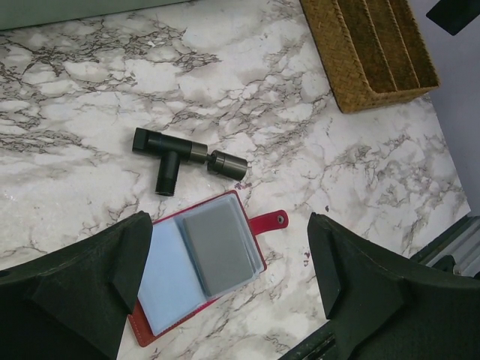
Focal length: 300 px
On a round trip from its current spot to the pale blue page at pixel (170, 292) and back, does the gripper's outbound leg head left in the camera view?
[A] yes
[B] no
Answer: A
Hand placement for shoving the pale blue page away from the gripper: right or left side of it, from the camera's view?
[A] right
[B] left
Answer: A
